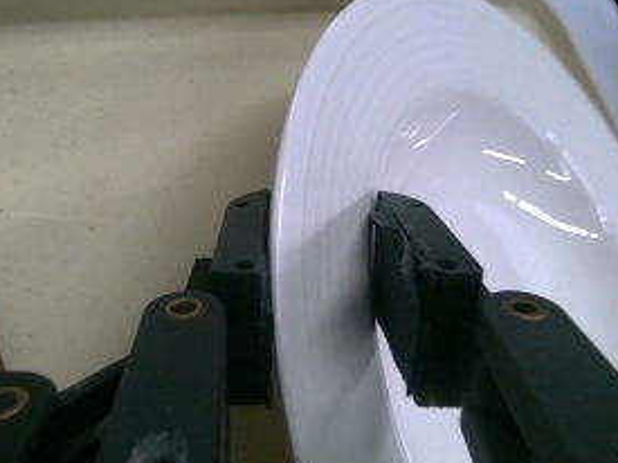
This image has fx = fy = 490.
**Where along the depth axis is the surface at (126, 138), counting from the camera?
Options: 1.0 inches | 4.3 inches | 9.0 inches | 2.0 inches**
4.3 inches

**what is distance between the surface at (126, 138) and the surface at (151, 142)**
0.2 inches

**From this vantage point, how far off is the surface at (239, 167)?
Options: 2.5 inches | 0.6 inches | 1.3 inches | 5.0 inches**
5.0 inches

**How far off is the surface at (14, 124) from whoever took this picture?
Options: 6.2 inches | 3.7 inches**
3.7 inches

**What is the Euclidean distance between the surface at (246, 192) and the surface at (25, 37)?
Options: 2.4 inches | 4.7 inches | 9.4 inches | 1.2 inches**
2.4 inches

**Is it the case that the surface at (25, 37) lies farther from the camera than the surface at (592, 434)?
Options: Yes | No**
Yes

**What's the depth of the surface at (151, 142) in this frame?
Options: 4.4 inches | 2.2 inches | 9.0 inches**
4.4 inches

